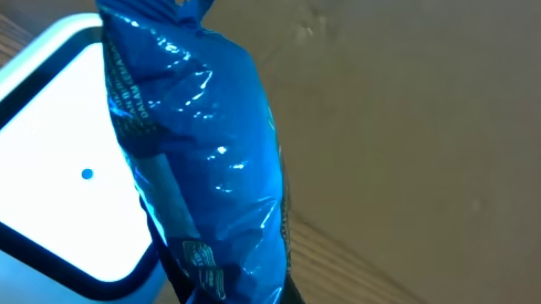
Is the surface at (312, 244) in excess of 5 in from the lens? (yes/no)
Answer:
yes
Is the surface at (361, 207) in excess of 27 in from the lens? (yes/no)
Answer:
no
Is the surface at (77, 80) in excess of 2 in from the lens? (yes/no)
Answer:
yes
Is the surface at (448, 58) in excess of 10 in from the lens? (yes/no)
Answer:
no
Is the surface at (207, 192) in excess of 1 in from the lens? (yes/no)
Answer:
yes
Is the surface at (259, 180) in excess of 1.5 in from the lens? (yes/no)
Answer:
yes
